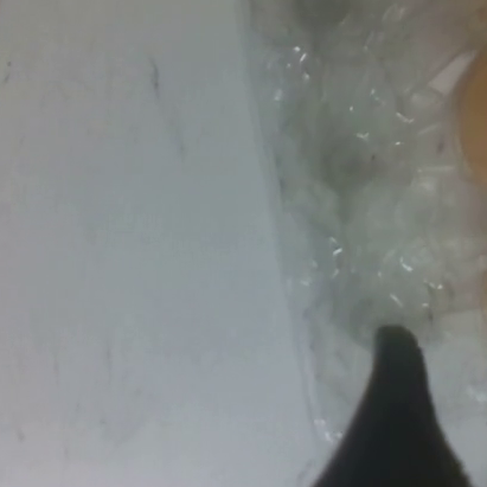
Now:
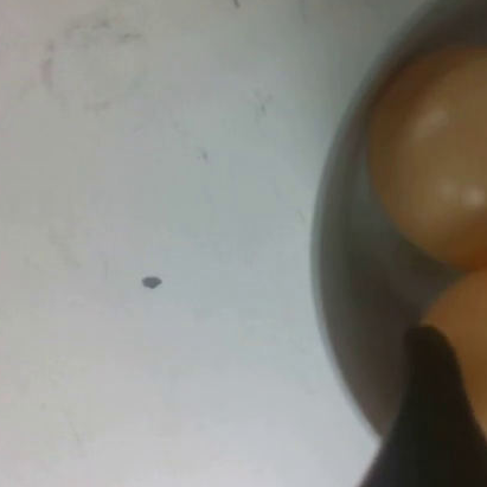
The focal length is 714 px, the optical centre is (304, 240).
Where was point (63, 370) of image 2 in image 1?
out of view
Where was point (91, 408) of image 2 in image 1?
out of view
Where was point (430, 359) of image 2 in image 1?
on the gripper
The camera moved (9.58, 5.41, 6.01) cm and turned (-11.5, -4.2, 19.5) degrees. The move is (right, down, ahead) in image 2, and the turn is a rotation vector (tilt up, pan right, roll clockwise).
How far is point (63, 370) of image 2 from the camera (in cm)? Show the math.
In image 1: out of view, so can't triangulate
Depth ≈ 18.8 cm
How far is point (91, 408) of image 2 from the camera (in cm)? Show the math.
In image 1: out of view, so can't triangulate
Depth ≈ 19.1 cm
